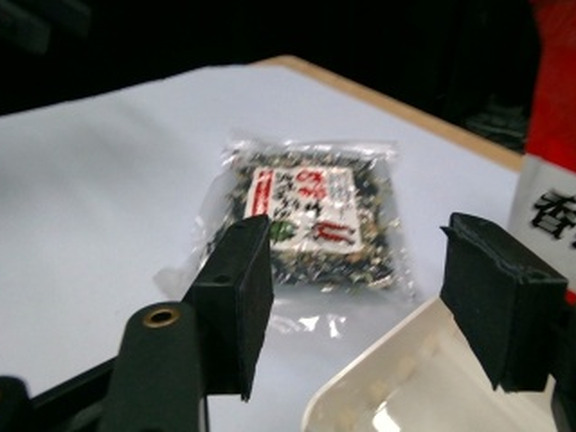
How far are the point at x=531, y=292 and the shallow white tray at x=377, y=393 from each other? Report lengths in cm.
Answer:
18.0 cm
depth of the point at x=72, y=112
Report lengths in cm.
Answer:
53.7 cm
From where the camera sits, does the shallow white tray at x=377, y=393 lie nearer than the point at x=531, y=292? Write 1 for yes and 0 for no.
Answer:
0
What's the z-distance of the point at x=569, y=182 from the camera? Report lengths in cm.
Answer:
20.5 cm
